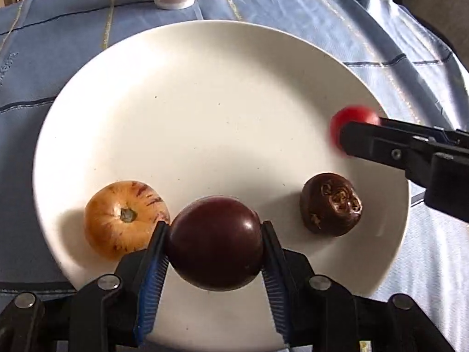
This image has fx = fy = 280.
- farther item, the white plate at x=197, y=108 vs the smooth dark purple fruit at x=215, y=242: The white plate
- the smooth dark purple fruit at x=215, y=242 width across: 3.5 cm
